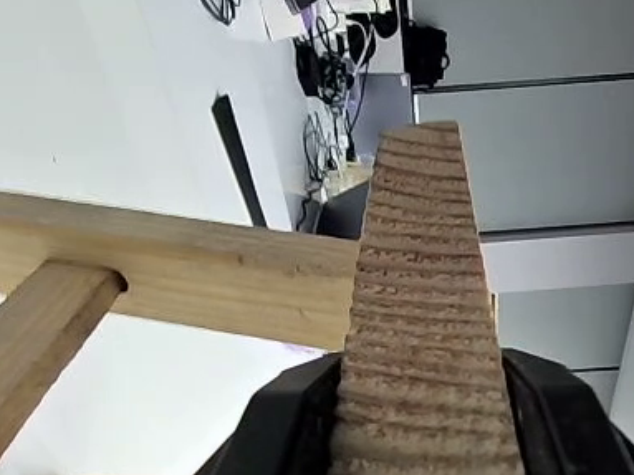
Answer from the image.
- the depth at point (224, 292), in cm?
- About 16.1 cm
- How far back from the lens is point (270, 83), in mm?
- About 908 mm
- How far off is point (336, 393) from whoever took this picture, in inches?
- About 3.3 in
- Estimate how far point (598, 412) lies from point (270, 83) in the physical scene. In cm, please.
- About 89.5 cm
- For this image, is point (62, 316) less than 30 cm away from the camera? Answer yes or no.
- Yes
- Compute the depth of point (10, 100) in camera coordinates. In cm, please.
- About 33.2 cm
